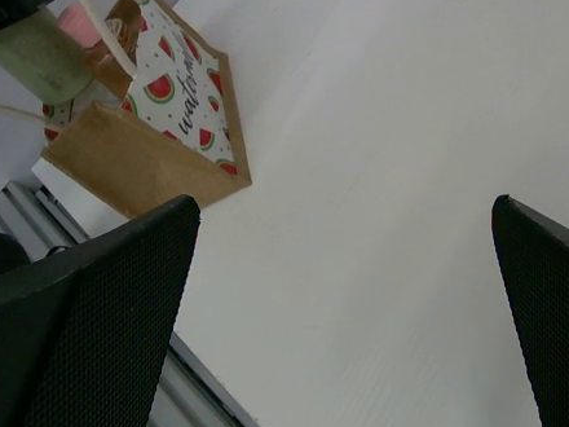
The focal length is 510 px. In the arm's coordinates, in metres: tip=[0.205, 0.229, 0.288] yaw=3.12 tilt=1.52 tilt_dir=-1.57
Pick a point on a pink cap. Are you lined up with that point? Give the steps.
Pink cap: at (79, 27)
Going straight down, the gripper lands at: (509, 377)
Error right in the picture ~ -0.299 m
Error up in the picture ~ 0.286 m
Picture right, in the arm's axes = (cos(yaw), sin(yaw)) = (cos(3.12), sin(3.12)) = (-1.000, 0.022)
Picture up, in the arm's axes = (-sin(yaw), cos(yaw)) = (-0.022, -1.000)
Move = error right * picture right + error up * picture up = -0.299 * (-1.000, 0.022) + 0.286 * (-0.022, -1.000) = (0.293, -0.293) m
Goal = tip + move = (0.205, 0.229) + (0.293, -0.293) = (0.498, -0.064) m
Length of the move = sqrt(0.293**2 + (-0.293)**2) = 0.414 m
Lined up (within 0.02 m)? 0.414 >= 0.02, so no
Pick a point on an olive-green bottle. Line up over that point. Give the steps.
Olive-green bottle: at (29, 52)
Going straight down, the gripper lands at: (509, 377)
Error right in the picture ~ -0.318 m
Error up in the picture ~ 0.242 m
Picture right, in the arm's axes = (cos(yaw), sin(yaw)) = (cos(3.12), sin(3.12)) = (-1.000, 0.022)
Picture up, in the arm's axes = (-sin(yaw), cos(yaw)) = (-0.022, -1.000)
Move = error right * picture right + error up * picture up = -0.318 * (-1.000, 0.022) + 0.242 * (-0.022, -1.000) = (0.313, -0.249) m
Goal = tip + move = (0.205, 0.229) + (0.313, -0.249) = (0.518, -0.020) m
Length of the move = sqrt(0.313**2 + (-0.249)**2) = 0.400 m
Lined up already (within 0.02 m)? 0.400 >= 0.02, so no
